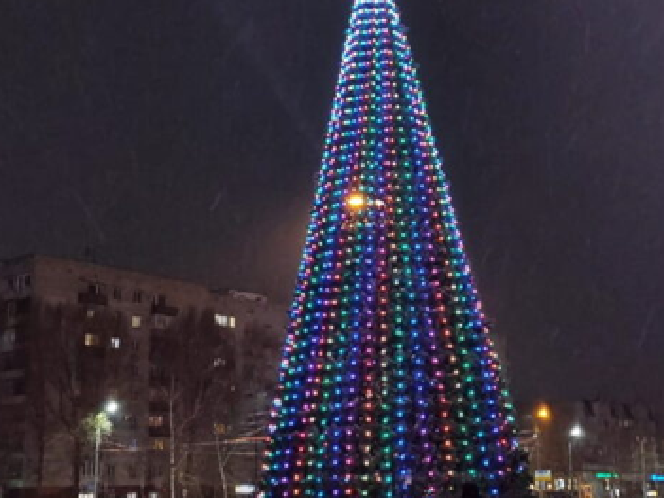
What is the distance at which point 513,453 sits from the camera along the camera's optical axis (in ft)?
77.0

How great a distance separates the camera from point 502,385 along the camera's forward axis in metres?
24.0

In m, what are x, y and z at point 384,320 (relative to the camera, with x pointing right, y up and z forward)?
(1.20, -1.63, 23.36)

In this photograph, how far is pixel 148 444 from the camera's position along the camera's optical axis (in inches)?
2981

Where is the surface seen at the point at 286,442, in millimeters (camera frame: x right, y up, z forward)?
(-1033, -4398, 23450)

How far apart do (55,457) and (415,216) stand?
47.7 m

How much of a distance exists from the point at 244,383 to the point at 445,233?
4854 centimetres

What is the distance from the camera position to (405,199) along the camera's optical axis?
23.9m

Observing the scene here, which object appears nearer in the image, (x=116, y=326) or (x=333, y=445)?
(x=333, y=445)

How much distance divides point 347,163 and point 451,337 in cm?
464

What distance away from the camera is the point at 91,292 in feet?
261

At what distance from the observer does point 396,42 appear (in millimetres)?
24657

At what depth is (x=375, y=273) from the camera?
2338 cm

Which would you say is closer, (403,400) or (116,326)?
(403,400)

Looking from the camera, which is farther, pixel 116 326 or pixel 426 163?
pixel 116 326

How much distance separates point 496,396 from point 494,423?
2.21ft

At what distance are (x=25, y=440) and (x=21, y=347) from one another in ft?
48.3

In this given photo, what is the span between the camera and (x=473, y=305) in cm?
2401

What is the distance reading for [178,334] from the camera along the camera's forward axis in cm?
6183

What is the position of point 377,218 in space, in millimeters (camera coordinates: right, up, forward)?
(1036, 680, 23677)

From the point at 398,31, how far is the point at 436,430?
9425mm
